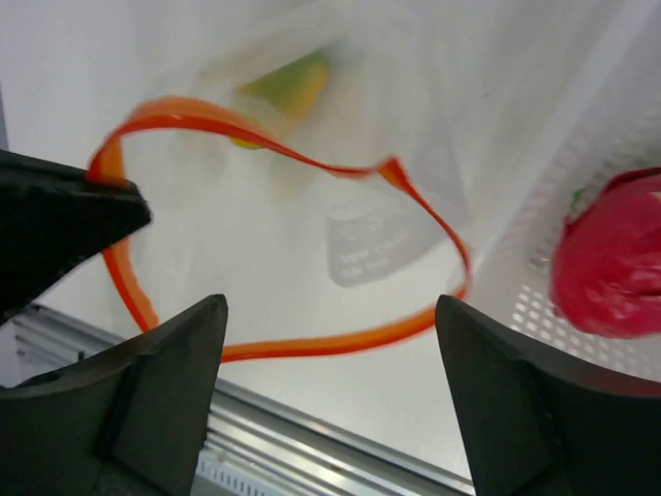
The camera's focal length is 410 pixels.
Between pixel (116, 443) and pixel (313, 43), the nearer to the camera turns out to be pixel (116, 443).
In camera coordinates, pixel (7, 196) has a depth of 4 inches.
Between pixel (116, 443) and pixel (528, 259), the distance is 13 inches.
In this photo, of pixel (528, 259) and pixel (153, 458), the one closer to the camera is pixel (153, 458).
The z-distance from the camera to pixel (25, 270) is 5 inches.
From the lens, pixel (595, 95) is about 11 inches away.
